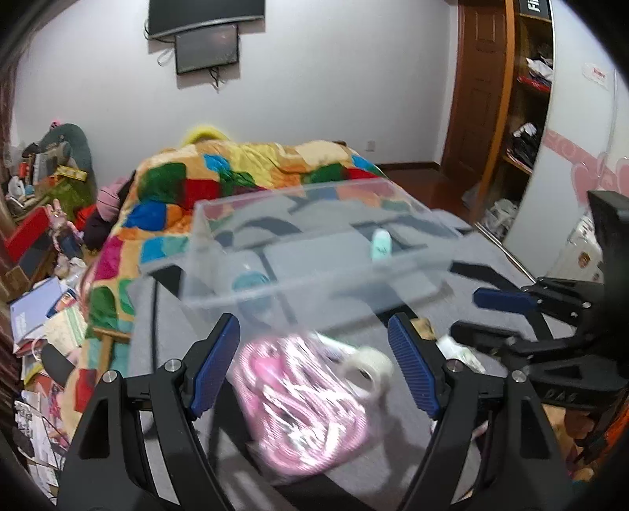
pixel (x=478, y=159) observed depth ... 66.5 inches
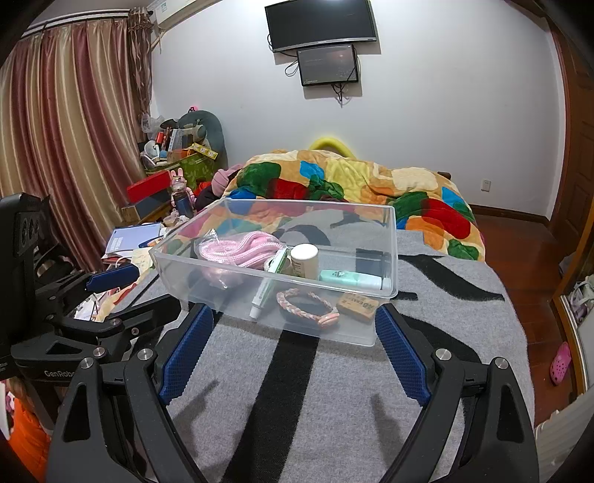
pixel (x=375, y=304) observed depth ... 6.2 inches
